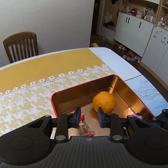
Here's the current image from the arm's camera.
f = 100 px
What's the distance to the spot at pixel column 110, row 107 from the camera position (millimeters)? 199
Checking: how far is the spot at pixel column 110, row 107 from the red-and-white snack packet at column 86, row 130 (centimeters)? 7.1
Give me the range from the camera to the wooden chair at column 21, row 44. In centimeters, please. 81.0
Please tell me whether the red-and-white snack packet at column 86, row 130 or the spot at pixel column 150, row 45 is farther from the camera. spot at pixel column 150, row 45
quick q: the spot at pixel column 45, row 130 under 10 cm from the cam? Yes.
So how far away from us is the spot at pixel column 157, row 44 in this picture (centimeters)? 128.8
